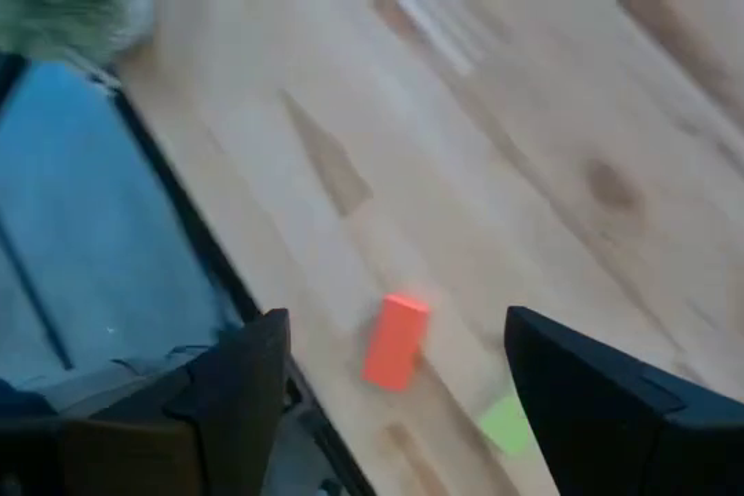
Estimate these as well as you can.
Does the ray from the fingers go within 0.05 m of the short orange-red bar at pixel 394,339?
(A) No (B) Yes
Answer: A
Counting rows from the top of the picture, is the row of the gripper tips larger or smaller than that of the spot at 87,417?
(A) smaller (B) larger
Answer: A
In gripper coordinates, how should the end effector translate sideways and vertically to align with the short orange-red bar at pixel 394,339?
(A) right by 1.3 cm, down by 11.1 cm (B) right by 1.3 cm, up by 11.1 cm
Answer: A
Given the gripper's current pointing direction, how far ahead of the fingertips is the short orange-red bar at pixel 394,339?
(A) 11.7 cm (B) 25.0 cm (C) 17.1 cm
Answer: C
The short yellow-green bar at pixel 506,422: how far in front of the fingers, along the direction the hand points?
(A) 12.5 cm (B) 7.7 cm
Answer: A
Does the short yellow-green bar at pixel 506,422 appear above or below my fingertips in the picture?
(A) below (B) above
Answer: A
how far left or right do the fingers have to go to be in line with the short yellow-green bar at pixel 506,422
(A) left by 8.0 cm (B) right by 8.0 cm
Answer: B
